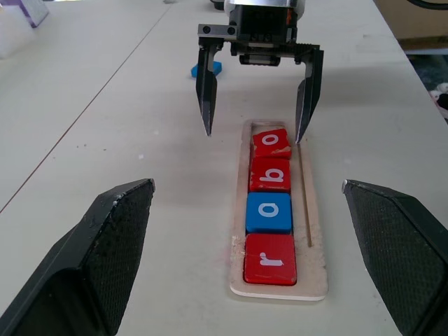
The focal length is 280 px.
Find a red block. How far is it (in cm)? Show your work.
Position in the image: (269, 258)
Edges: (245, 258), (295, 260)
Apparent size = √((295 − 245)² + (260 − 258)²) = 50 px
Actual size ≈ 3.1 cm
Distance from the camera = focal length × actual size / apparent size = 280 × 3.1 / 50 = 17.4 cm
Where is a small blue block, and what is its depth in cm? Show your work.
Position in the image: (268, 211)
Edges: (246, 213), (290, 213)
Apparent size = 290 − 246 = 44 px
Actual size ≈ 3.1 cm
Distance from the camera = focal length × actual size / apparent size = 280 × 3.1 / 44 = 19.7 cm
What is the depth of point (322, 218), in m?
0.199
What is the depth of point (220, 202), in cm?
21.5
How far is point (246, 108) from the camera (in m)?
0.295
